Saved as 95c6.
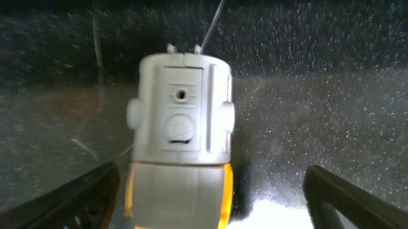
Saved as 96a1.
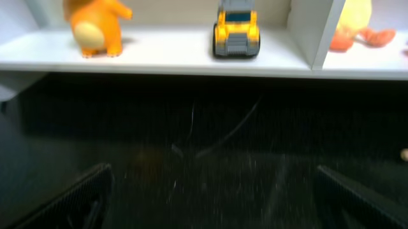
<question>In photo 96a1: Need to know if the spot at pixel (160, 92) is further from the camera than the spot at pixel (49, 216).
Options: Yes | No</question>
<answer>Yes</answer>
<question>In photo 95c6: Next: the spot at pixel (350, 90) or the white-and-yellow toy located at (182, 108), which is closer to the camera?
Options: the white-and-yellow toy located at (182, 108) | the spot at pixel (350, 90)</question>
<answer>the white-and-yellow toy located at (182, 108)</answer>
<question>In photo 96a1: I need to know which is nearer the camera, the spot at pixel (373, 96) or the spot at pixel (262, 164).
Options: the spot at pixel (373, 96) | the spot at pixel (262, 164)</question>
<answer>the spot at pixel (262, 164)</answer>
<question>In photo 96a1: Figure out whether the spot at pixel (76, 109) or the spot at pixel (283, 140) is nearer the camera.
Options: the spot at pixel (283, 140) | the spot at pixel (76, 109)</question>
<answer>the spot at pixel (283, 140)</answer>
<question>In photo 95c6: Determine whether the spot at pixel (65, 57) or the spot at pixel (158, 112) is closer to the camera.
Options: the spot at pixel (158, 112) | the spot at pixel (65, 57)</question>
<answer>the spot at pixel (158, 112)</answer>
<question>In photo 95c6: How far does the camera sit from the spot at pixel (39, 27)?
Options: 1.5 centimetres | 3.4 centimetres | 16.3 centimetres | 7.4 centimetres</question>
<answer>16.3 centimetres</answer>
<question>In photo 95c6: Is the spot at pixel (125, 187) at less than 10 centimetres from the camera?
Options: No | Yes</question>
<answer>Yes</answer>
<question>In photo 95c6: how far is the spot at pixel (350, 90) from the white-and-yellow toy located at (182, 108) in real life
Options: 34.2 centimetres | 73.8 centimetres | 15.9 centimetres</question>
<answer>15.9 centimetres</answer>
